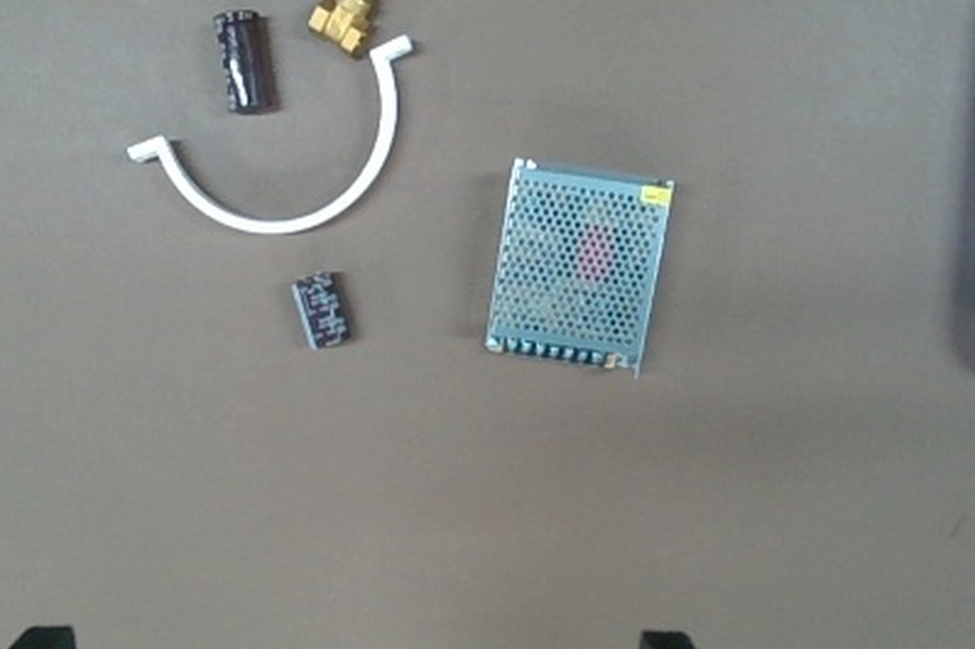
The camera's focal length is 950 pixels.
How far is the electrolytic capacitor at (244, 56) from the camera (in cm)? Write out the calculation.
Physical span ≈ 6.4 cm
Endpoints: (236, 10), (254, 111)
Span in the image = √((254 - 236)² + (111 - 10)²) = 103 px
Distance from the camera = focal length · physical span / span in the image = 950 · 6.4 / 103 = 59.0 cm
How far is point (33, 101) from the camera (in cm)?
64.4
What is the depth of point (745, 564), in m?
0.674
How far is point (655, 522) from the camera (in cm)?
67.2
